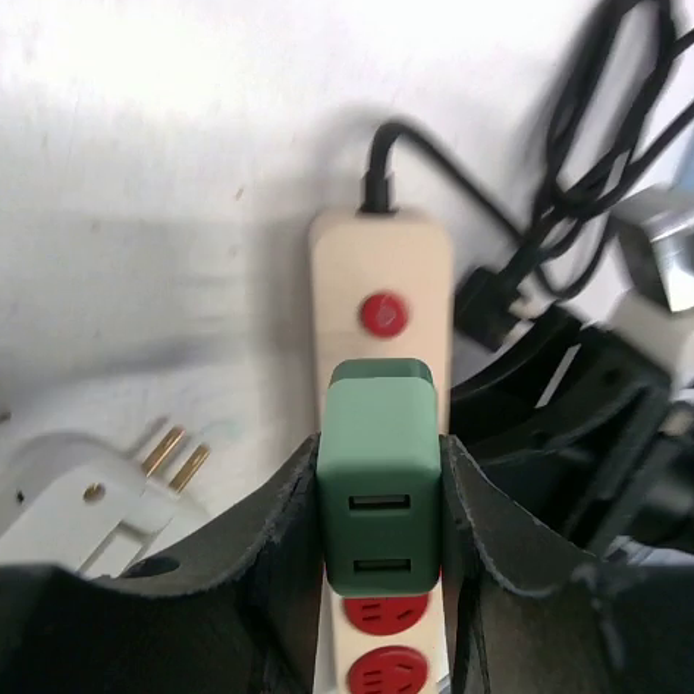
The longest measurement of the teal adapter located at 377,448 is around 5.5 cm.
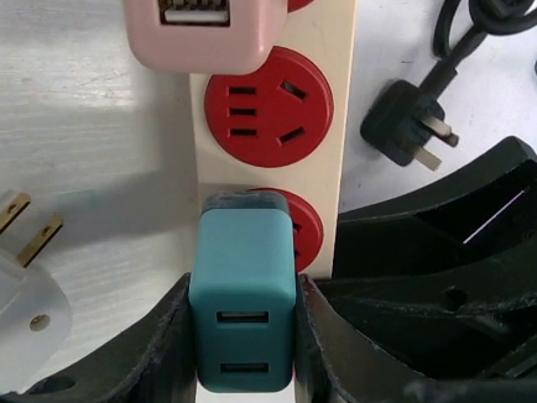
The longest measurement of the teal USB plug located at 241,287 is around 5.6 cm.
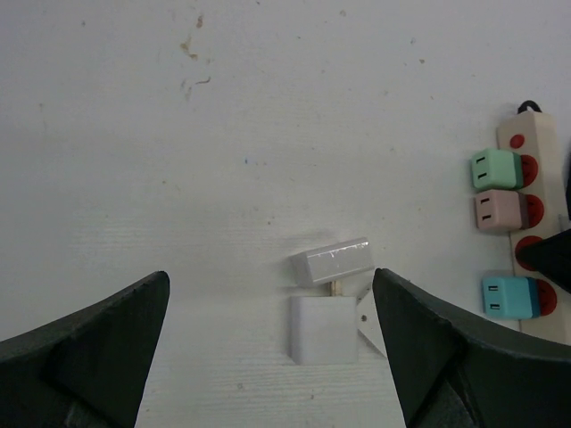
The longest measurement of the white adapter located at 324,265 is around 6.6 cm.
